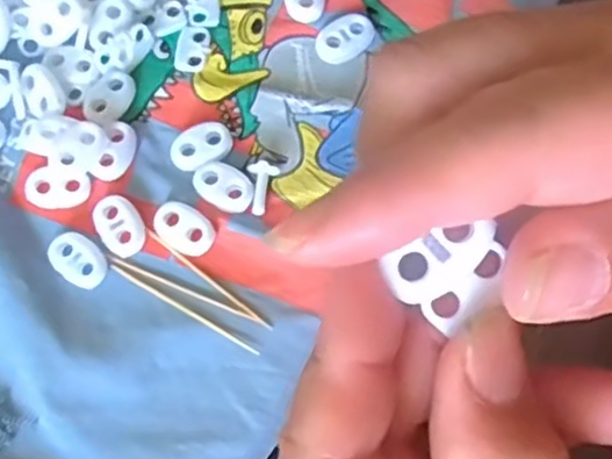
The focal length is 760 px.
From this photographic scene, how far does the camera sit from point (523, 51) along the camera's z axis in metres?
0.134

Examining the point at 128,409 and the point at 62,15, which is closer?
the point at 128,409

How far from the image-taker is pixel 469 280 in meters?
0.135

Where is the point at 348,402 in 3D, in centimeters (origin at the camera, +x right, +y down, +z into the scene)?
(0.7, 2.8, 12.4)

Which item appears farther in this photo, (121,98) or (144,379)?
(121,98)

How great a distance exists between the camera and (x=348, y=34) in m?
0.283

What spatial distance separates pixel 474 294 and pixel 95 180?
0.567 ft

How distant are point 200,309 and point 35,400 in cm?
6.2

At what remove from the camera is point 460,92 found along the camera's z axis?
0.132 m

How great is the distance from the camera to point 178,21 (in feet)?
0.954

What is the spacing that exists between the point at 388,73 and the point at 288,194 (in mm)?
138

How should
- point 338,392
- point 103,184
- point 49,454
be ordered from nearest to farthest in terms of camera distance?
point 338,392 < point 49,454 < point 103,184

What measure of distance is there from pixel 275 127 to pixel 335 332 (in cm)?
15.8

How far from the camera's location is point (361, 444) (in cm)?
12.2

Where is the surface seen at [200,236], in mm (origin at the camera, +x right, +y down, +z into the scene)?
(-37, 2, 261)

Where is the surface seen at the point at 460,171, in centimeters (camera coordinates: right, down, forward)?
(2.4, -0.9, 12.1)

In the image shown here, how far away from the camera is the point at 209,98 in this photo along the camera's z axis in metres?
0.281

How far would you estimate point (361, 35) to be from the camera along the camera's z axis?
0.283 metres

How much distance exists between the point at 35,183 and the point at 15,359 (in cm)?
6.2

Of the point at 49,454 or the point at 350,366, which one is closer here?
the point at 350,366

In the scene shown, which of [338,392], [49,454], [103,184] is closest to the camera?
[338,392]

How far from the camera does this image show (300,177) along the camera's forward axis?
27.2 cm

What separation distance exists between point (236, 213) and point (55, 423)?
0.093m
